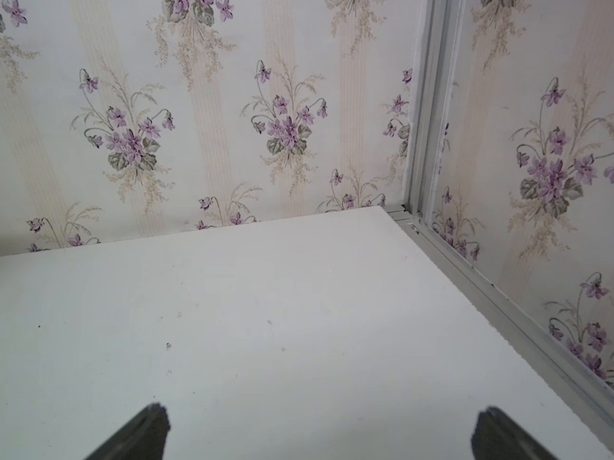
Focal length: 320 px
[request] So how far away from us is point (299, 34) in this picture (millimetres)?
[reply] 463
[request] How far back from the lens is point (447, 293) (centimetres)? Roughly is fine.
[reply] 34
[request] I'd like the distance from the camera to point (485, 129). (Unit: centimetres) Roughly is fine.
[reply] 42
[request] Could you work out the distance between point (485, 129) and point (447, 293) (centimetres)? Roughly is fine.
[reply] 22
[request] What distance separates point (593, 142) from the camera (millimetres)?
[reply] 300
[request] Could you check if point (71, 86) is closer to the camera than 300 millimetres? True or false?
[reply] false
